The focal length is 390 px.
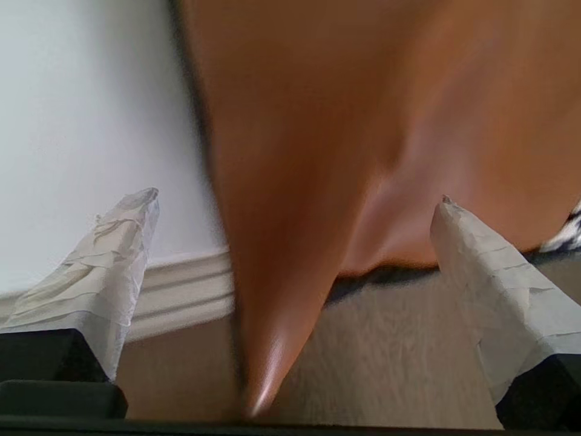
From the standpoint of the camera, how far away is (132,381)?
60.2 cm

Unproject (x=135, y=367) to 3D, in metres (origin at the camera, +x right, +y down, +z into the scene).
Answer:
(-0.244, 0.234, 0.601)

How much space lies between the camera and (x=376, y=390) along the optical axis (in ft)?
2.86

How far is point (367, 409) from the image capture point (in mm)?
855

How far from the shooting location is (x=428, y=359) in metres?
0.94

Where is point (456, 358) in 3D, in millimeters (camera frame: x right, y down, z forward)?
(395, 339, 982)

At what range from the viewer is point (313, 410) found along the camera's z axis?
79.3cm

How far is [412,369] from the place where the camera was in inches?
36.43

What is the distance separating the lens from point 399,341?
36.23 inches

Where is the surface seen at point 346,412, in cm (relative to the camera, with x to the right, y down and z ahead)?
(11.4, 40.3, 82.9)

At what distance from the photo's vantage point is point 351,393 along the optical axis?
84.1 cm

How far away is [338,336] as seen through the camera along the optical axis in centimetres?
84.8
